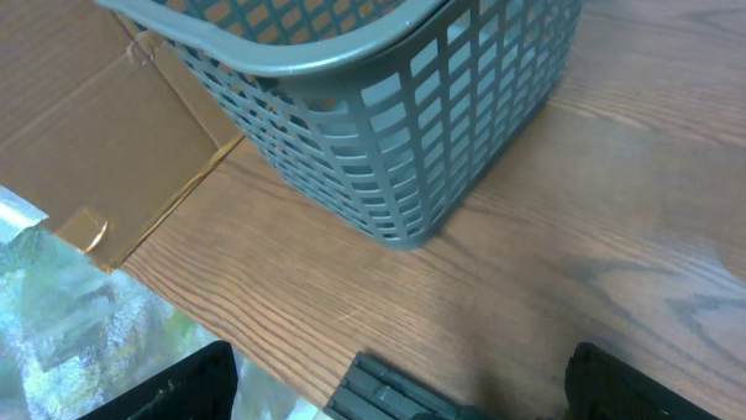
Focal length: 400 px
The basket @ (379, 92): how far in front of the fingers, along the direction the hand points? 17.3 cm
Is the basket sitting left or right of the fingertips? left
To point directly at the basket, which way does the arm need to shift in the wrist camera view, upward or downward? up
